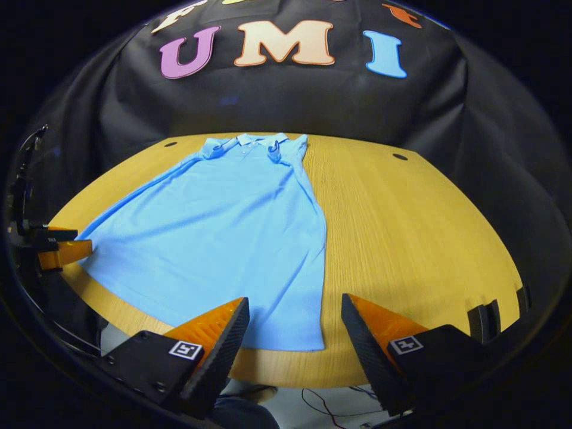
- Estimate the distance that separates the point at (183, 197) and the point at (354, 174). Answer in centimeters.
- About 34.7 centimeters
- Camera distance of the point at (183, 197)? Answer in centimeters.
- About 30.7 centimeters
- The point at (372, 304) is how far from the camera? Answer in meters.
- About 0.113 meters
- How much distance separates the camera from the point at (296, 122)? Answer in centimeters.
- About 64.7 centimeters
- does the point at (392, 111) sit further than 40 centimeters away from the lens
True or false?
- True
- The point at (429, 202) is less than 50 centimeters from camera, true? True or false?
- True
